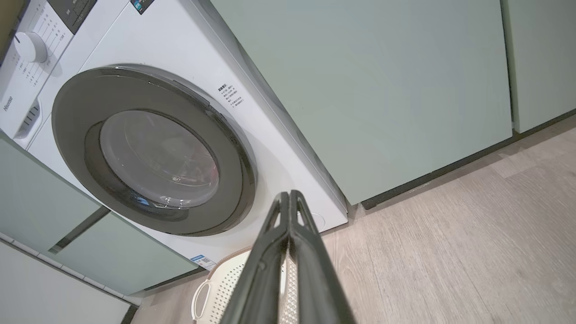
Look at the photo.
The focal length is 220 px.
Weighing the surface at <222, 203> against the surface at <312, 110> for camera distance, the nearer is the surface at <312, 110>.
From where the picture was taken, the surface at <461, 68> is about 408 mm away.
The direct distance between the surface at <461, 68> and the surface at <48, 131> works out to 927 mm.
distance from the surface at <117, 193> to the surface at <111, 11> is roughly 454 mm
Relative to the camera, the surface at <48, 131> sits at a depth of 505 mm.
